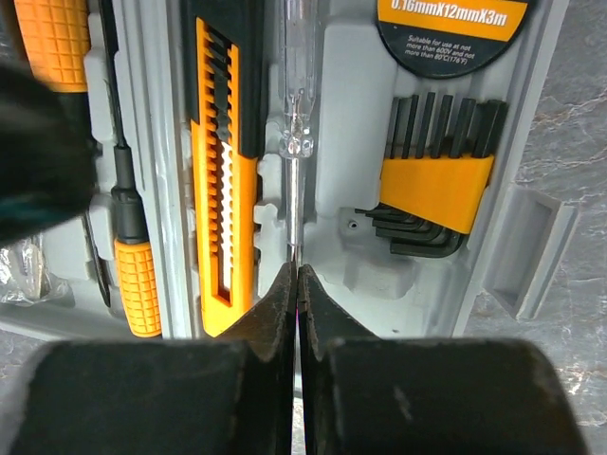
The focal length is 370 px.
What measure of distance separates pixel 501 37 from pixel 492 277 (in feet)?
0.254

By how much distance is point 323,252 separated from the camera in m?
0.153

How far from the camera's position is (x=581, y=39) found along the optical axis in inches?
4.74

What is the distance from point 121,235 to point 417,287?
5.21 inches

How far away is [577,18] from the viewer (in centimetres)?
11.9

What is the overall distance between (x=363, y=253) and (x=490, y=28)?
0.283 feet

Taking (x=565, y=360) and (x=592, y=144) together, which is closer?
(x=592, y=144)

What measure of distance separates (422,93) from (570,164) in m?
0.064

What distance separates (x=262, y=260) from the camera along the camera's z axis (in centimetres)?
15.9

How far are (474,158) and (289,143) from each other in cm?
6.5

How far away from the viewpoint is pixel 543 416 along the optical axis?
0.031m

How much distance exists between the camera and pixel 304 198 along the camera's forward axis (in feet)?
0.487

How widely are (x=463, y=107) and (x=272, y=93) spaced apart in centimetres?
6.7

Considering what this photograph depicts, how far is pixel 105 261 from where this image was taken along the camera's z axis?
7.24 inches

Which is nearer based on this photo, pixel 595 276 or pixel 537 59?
pixel 537 59

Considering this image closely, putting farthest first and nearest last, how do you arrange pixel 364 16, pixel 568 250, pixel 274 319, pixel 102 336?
pixel 102 336 > pixel 568 250 > pixel 364 16 > pixel 274 319

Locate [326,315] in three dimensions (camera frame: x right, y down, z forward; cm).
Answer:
(0.6, 2.2, 9.3)

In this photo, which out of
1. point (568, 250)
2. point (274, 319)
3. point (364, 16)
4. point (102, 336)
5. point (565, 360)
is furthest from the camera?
point (102, 336)

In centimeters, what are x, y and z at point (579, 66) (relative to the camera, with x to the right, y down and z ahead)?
(9.3, -5.4, 12.3)

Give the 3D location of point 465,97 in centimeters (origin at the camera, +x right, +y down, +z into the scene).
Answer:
(5.3, -4.3, 12.1)

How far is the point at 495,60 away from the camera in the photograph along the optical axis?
0.372 ft

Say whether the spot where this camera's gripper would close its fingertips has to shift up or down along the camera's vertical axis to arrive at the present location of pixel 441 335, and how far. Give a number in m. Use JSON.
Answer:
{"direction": "down", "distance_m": 0.027}

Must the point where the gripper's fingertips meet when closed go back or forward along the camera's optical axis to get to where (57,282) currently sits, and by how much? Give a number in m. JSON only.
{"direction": "forward", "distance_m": 0.044}

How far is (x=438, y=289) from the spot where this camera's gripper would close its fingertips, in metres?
0.061

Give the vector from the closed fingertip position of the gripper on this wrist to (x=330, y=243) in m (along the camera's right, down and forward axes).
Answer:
(0.014, -0.012, 0.002)

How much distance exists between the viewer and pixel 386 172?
135mm

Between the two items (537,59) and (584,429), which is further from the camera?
(584,429)
